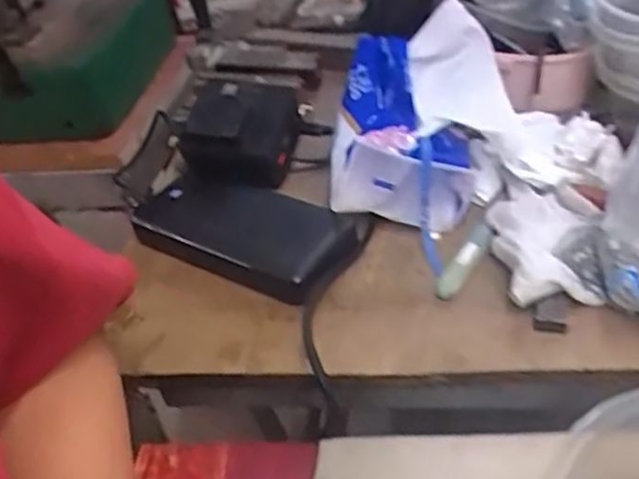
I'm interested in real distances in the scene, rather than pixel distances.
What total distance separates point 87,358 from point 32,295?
0.250 ft

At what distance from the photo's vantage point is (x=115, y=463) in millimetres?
289

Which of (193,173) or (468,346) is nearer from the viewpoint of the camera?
(468,346)

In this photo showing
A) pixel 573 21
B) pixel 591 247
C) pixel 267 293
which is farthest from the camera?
pixel 573 21

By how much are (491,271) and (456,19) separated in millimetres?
182

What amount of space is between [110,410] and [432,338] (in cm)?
18.6

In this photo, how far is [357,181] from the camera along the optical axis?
44.2 cm

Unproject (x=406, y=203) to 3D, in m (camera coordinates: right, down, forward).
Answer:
(0.058, -0.024, 0.445)

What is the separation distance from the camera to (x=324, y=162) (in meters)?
0.527

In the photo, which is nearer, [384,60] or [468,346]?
[468,346]

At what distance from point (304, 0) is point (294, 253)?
0.466 metres

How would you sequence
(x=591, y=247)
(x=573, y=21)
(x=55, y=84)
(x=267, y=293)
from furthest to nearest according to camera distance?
1. (x=55, y=84)
2. (x=573, y=21)
3. (x=267, y=293)
4. (x=591, y=247)

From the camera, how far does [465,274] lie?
1.357 ft

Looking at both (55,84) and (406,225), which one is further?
(55,84)

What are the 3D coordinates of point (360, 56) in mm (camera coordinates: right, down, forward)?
(32, -140, 511)

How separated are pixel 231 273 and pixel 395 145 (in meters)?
0.138

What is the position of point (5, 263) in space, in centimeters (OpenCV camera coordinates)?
(-10.8, 0.8, 23.5)

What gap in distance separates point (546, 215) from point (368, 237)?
0.392 ft

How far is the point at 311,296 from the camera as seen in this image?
411 millimetres

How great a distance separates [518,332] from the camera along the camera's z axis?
1.269 feet

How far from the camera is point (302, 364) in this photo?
38.3 cm

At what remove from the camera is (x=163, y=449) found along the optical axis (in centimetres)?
40.0

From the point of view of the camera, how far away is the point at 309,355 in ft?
1.233
